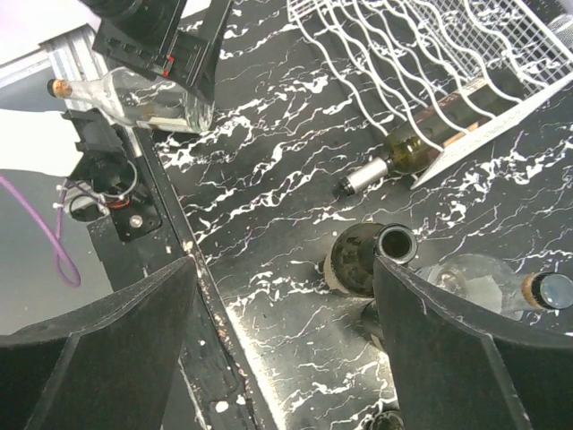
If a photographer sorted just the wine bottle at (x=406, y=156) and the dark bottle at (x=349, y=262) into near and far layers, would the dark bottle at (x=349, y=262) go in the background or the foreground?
the foreground
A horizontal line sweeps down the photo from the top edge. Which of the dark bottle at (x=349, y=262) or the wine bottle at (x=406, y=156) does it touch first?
the wine bottle
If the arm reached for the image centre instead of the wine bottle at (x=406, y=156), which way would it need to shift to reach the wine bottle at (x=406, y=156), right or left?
right
